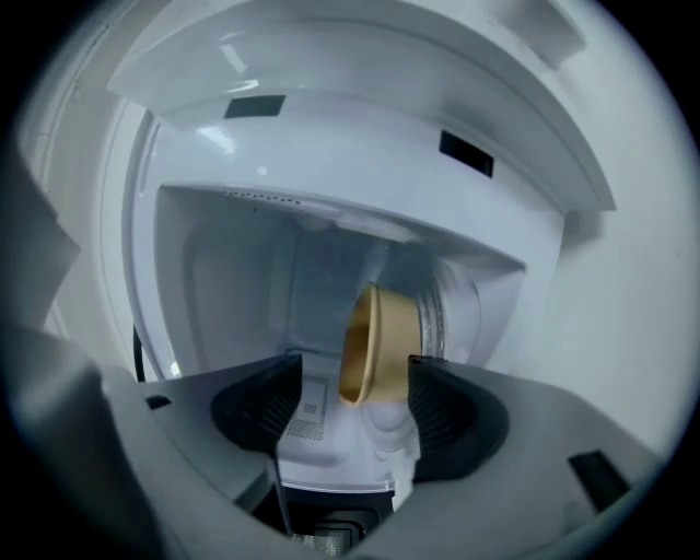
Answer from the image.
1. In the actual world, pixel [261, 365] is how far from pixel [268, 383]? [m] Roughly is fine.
Roughly 0.01 m in a straight line.
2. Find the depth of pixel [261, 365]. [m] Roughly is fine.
Pixel [261, 365] sits about 0.07 m away.
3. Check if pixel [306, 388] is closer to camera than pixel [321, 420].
No
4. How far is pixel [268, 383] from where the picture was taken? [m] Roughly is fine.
That's 0.06 m.
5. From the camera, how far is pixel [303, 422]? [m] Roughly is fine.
0.25 m or so.
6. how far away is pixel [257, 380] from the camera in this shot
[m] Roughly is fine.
About 0.06 m from the camera.
